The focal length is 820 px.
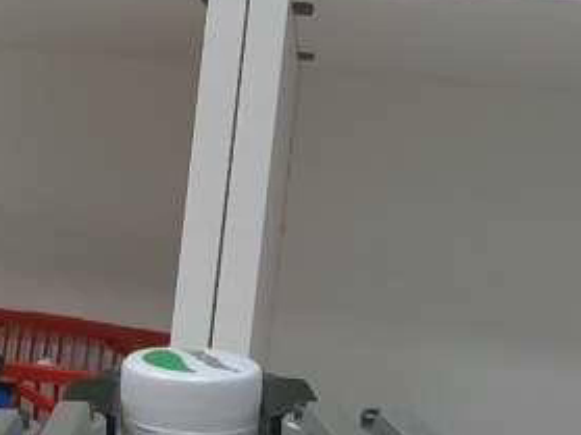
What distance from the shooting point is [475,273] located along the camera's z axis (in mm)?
629

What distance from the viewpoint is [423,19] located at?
44.2 centimetres

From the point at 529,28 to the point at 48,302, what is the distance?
15.70 inches

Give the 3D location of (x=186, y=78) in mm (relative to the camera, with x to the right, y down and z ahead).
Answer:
(-81, -108, 626)

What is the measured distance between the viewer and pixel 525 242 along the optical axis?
24.68 inches

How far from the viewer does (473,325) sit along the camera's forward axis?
630 millimetres

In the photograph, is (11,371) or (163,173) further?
(163,173)

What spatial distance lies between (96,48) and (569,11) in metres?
0.343

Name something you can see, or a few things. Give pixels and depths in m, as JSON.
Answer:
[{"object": "green-marked lid", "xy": [188, 406], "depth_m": 0.178}]

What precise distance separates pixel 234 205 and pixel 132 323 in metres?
0.274

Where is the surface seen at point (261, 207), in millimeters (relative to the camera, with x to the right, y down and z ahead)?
(-15, -5, 388)

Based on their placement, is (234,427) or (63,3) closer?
(234,427)

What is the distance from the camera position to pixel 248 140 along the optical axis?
38.8 centimetres

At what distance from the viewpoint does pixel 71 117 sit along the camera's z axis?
2.060 feet

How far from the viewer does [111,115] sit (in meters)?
0.627

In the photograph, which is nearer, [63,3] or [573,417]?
[63,3]

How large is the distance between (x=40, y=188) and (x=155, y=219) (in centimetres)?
9.6

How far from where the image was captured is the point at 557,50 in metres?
0.494
